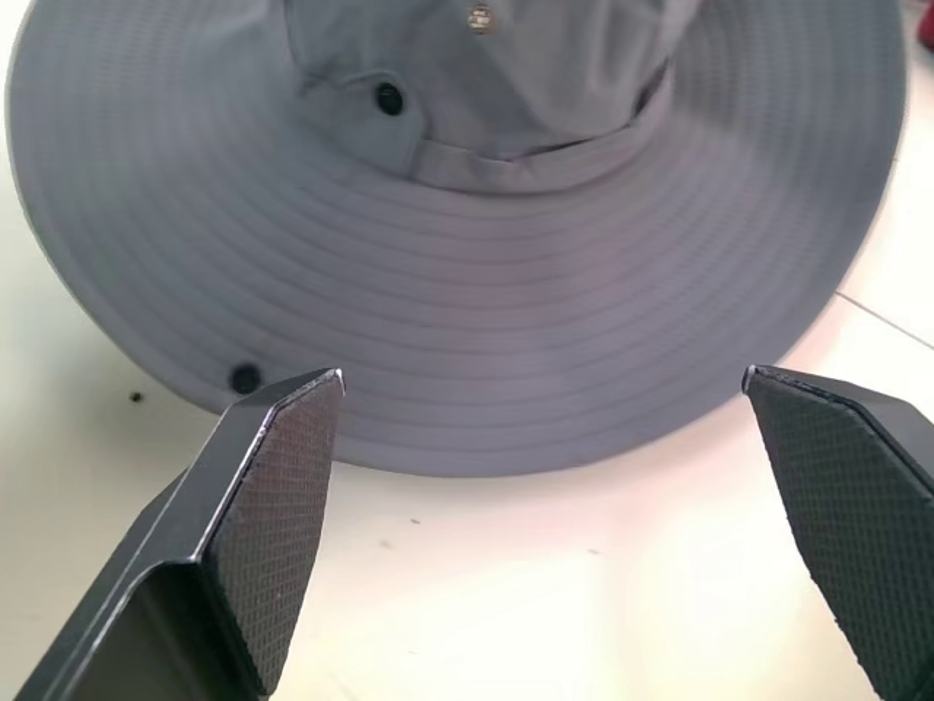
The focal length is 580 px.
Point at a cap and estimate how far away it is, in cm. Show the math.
Pixel: (482, 221)
Edges: (38, 238), (863, 238)
Span in the image = 863 - 38 = 825 px
True span ~ 23.3 cm
Depth = focal length * true span / span in the image = 580 * 23.3 / 825 = 16.4 cm
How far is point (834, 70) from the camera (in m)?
0.184
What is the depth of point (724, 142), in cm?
18.6
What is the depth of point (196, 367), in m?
0.144
